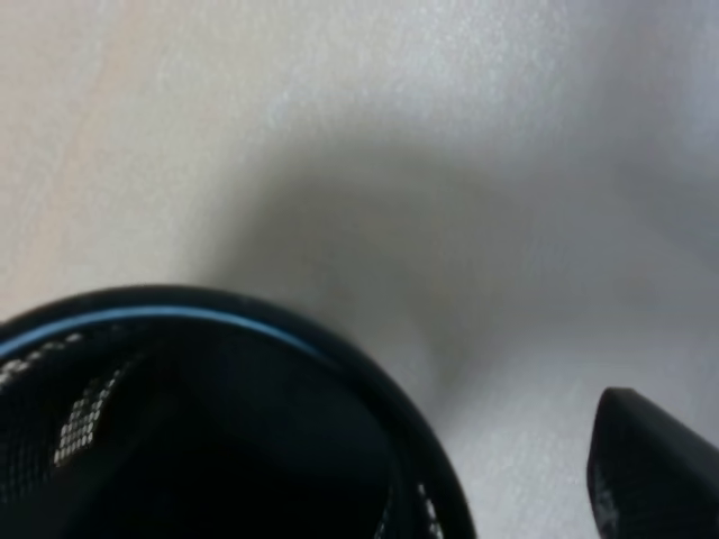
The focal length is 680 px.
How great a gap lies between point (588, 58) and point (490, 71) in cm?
2.8

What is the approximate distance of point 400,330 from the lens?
0.189m

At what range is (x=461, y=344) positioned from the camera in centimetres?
18.9

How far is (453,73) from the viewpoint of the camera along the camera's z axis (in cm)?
19.3

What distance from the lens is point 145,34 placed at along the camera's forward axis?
19.1 cm

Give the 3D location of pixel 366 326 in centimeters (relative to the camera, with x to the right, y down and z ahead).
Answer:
(0.2, 1.7, 18.9)

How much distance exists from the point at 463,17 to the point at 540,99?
3.2 cm

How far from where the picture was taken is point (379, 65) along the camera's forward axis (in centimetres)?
19.2

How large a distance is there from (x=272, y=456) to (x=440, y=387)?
0.161ft

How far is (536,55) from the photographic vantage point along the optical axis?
0.193m

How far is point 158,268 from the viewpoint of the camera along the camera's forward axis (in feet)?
0.617

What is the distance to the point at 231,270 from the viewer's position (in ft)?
0.619

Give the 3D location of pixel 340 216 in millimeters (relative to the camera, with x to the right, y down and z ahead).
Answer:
(-5, -14, 190)

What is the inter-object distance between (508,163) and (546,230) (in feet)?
0.071

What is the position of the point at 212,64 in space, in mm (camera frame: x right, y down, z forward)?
(-40, -56, 191)

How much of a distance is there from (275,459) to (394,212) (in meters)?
0.074

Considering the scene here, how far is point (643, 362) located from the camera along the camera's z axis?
0.624 ft

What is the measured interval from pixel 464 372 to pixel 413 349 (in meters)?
0.015
